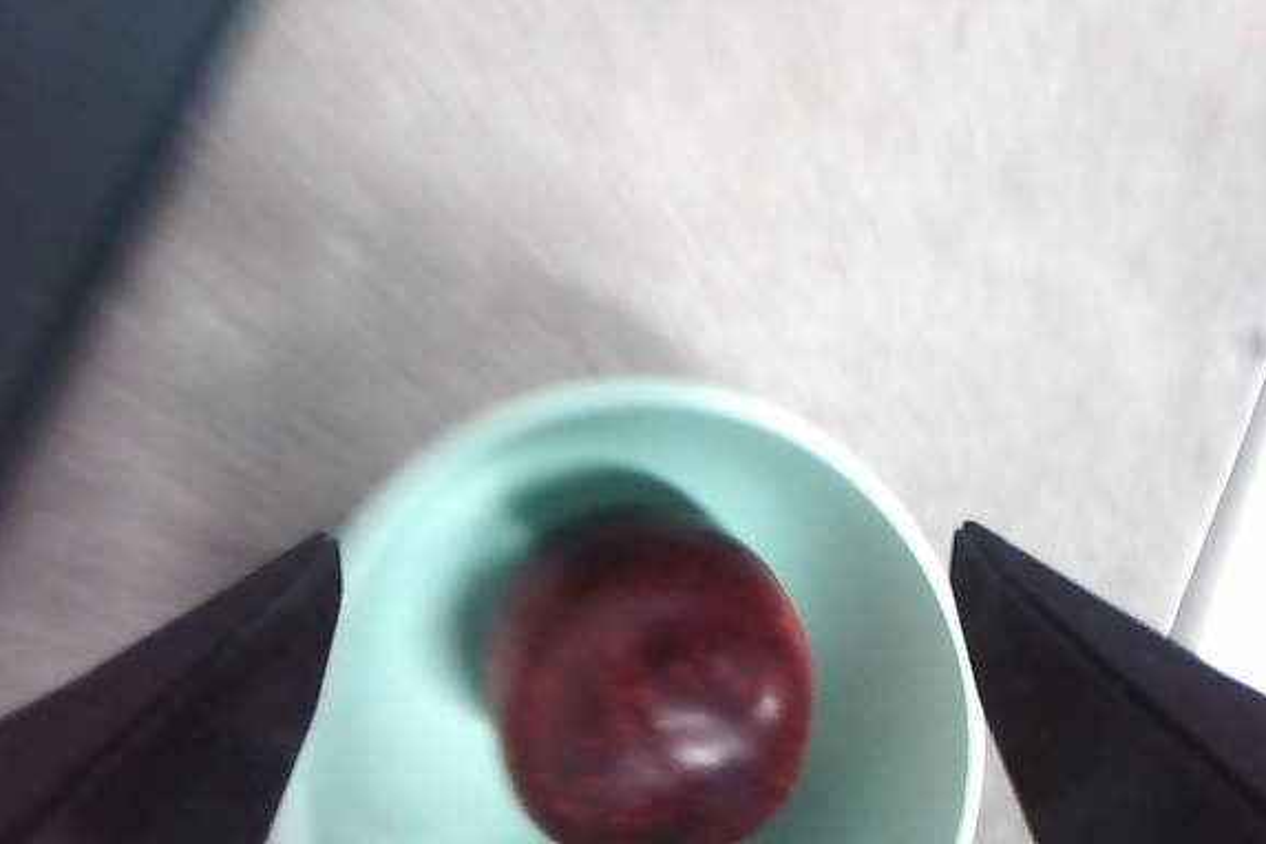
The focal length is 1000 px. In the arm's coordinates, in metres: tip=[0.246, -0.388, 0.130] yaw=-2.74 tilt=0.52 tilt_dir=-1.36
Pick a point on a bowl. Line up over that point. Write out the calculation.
Bowl: pixel (878, 557)
Going straight down, the gripper lands at: (618, 526)
Error right in the image: about 0.047 m
Error up in the image: about -0.006 m
Image right, in the arm's axes = (cos(yaw), sin(yaw)) = (cos(-2.74), sin(-2.74)) = (-0.920, -0.391)
Image up, in the arm's axes = (-sin(yaw), cos(yaw)) = (0.391, -0.920)
Move = error right * image right + error up * image up = 0.047 * (-0.920, -0.391) + (-0.006) * (0.391, -0.920) = (-0.046, -0.013) m
Goal = tip + move = (0.246, -0.388) + (-0.046, -0.013) = (0.200, -0.401) m
Length of the move = sqrt((-0.046)^2 + (-0.013)^2) = 0.048 m
Already lined up (within 0.02 m)? 0.048 >= 0.02, so no
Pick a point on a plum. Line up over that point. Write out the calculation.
Plum: pixel (646, 679)
Going straight down, the gripper lands at: (618, 526)
Error right in the image: about 0.003 m
Error up in the image: about -0.024 m
Image right, in the arm's axes = (cos(yaw), sin(yaw)) = (cos(-2.74), sin(-2.74)) = (-0.920, -0.391)
Image up, in the arm's axes = (-sin(yaw), cos(yaw)) = (0.391, -0.920)
Move = error right * image right + error up * image up = 0.003 * (-0.920, -0.391) + (-0.024) * (0.391, -0.920) = (-0.012, 0.021) m
Goal = tip + move = (0.246, -0.388) + (-0.012, 0.021) = (0.234, -0.367) m
Length of the move = sqrt((-0.012)^2 + 0.021^2) = 0.024 m
Already lined up (within 0.02 m)? 0.024 >= 0.02, so no
